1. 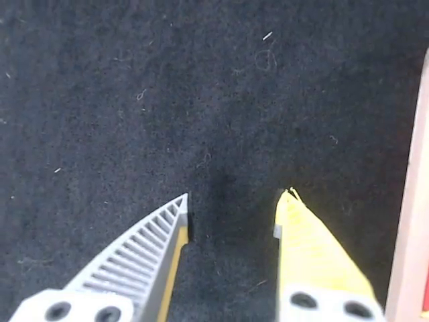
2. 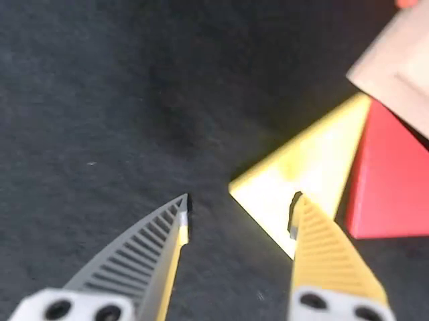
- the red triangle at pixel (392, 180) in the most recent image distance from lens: 13.7 centimetres
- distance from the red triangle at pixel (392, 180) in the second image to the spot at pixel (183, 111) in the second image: 9.8 centimetres
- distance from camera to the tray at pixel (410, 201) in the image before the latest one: 12.9 centimetres
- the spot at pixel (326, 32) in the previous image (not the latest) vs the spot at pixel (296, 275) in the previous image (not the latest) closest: the spot at pixel (296, 275) in the previous image (not the latest)
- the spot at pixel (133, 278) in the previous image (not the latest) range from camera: 8.4 centimetres
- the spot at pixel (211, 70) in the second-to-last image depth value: 14.0 centimetres
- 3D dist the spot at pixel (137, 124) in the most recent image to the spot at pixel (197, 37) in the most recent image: 4.3 centimetres
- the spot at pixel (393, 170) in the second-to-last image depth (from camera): 13.2 centimetres
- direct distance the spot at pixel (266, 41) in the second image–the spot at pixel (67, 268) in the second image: 15.3 centimetres
